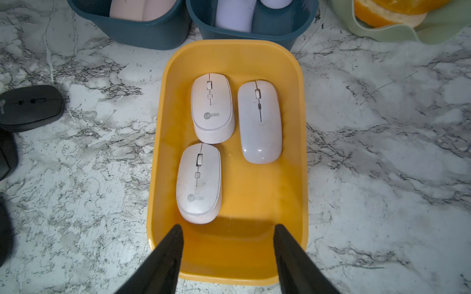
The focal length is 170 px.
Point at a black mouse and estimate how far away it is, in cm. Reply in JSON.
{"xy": [41, 110], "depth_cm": 24.5}
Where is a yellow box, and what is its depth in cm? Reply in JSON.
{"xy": [228, 249], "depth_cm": 20.7}
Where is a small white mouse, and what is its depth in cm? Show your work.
Location: (257, 97)
Opposite edges: (256, 80), (264, 163)
Size in the image = √((264 - 256)² + (163 - 80)²) = 83 px
Actual size ≈ 10.3 cm
Depth = focal length · actual size / size in the image = 170 · 10.3 / 83 = 21.1 cm
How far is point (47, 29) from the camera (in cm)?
30.1
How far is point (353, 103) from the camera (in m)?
0.244
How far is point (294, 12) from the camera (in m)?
0.258
